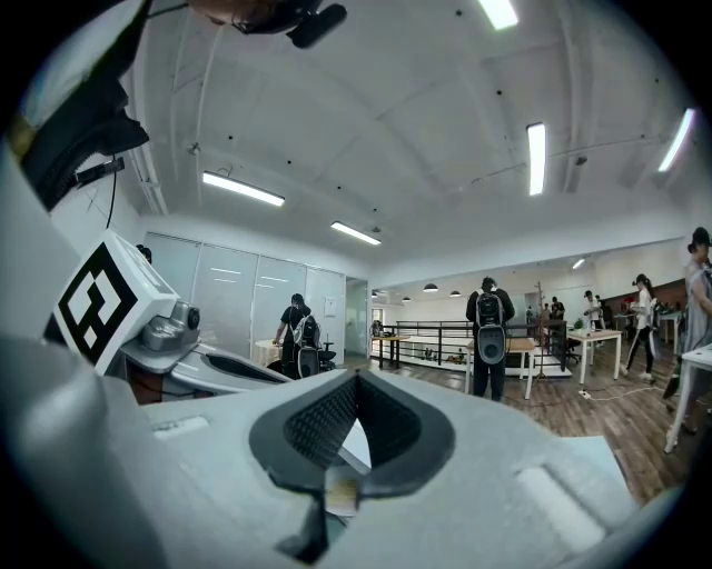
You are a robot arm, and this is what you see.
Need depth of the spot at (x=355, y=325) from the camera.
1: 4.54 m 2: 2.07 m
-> 1
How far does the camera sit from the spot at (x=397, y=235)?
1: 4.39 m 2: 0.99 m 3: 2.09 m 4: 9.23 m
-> 1
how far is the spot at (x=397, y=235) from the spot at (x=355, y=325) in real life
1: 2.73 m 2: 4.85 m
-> 1
